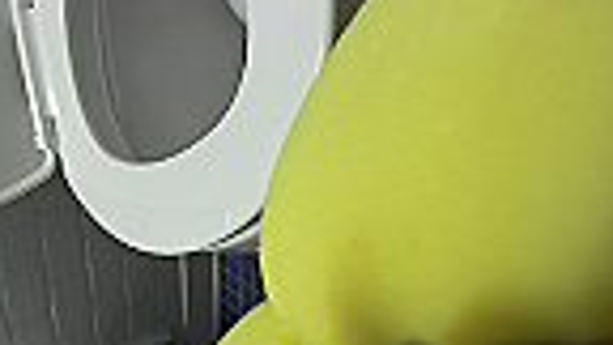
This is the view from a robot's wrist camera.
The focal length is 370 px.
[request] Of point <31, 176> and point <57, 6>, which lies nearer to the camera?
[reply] Point <57, 6>
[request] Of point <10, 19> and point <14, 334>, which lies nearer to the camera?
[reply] Point <10, 19>
